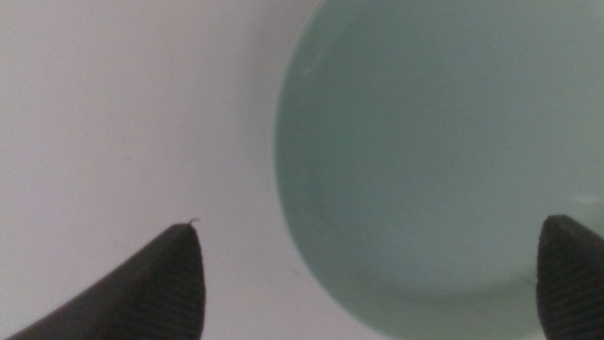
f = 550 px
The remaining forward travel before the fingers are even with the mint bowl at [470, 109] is 5.0 in.
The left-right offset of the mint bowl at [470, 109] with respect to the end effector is 1.9 in right.
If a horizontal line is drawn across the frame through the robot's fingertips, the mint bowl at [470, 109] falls above it.
